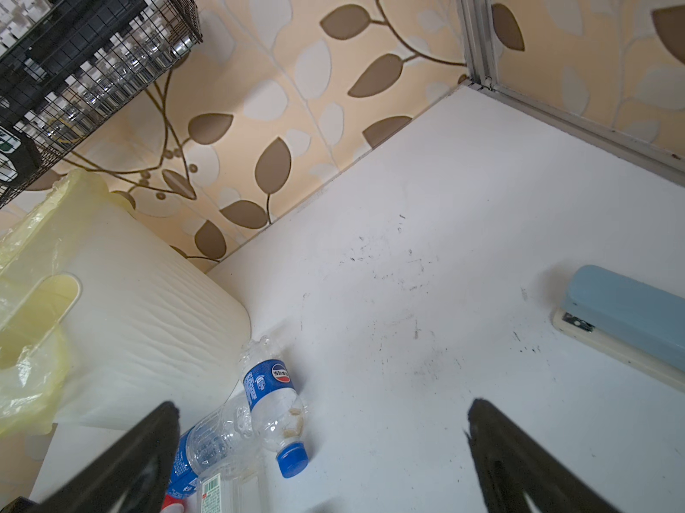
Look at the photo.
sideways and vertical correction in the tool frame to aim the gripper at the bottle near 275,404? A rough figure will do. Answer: Left by 5 cm, then down by 20 cm.
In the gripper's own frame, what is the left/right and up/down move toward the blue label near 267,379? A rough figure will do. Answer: Left by 7 cm, then down by 20 cm.
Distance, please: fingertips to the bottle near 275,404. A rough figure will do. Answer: Roughly 26 cm.
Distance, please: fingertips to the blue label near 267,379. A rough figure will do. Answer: Roughly 28 cm.
